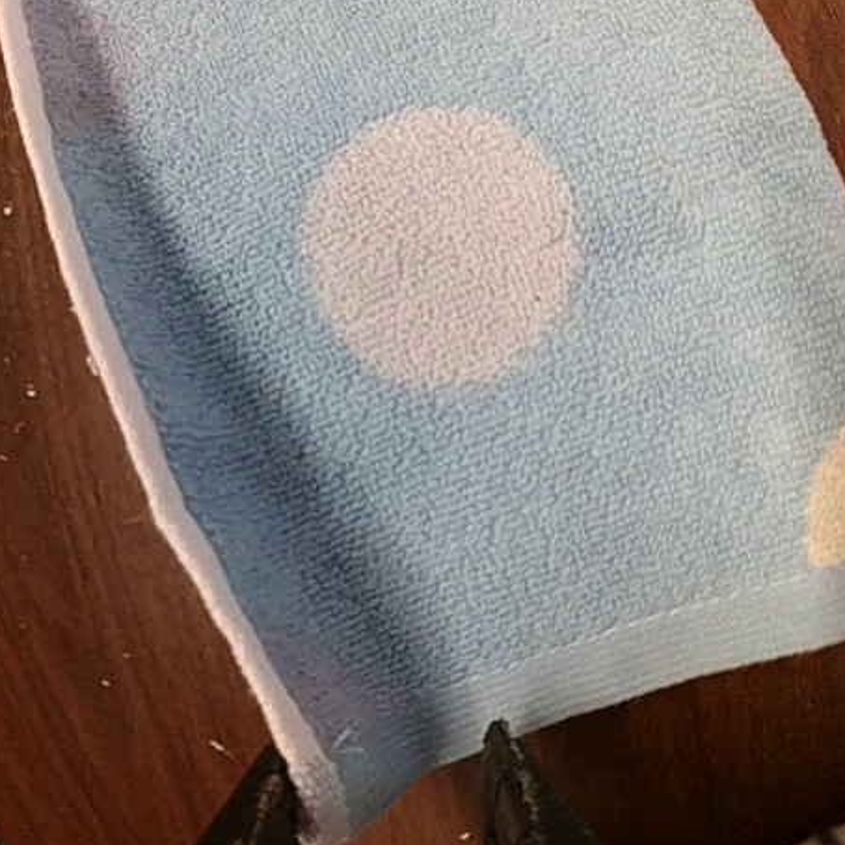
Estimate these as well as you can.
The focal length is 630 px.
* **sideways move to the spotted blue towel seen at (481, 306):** 1.4 cm right.
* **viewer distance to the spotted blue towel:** 10.1 cm.
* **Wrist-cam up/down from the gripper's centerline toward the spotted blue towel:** Up.
